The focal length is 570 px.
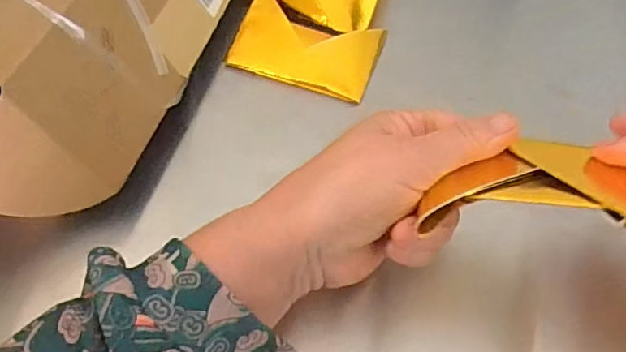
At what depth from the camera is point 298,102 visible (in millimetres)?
384

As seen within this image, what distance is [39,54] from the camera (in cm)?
28.3

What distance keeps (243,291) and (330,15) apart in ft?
0.832

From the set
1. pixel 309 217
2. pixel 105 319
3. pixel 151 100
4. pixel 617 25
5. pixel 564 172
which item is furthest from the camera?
pixel 617 25

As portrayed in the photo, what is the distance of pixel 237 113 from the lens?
1.268ft

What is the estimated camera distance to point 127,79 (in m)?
0.327

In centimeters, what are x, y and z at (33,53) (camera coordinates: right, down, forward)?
(-13.8, -6.1, 28.1)

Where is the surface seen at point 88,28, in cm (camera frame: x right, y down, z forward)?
(-12.1, -7.9, 30.7)

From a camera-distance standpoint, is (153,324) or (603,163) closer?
(153,324)

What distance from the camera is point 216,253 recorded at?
243mm

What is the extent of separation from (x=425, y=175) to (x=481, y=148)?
3.3 cm

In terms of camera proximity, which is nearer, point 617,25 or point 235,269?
point 235,269

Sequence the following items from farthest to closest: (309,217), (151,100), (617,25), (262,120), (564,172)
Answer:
(617,25)
(262,120)
(151,100)
(564,172)
(309,217)

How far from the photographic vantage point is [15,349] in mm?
229

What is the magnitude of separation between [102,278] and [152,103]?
138 mm

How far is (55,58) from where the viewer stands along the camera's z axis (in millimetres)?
290

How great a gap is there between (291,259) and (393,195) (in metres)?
0.054

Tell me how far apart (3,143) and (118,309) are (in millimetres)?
114

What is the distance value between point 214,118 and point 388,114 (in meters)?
0.145

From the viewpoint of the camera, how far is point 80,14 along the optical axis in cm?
30.3

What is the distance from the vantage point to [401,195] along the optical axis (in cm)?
25.7

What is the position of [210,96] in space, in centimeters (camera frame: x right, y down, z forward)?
(-7.2, -5.6, 39.9)
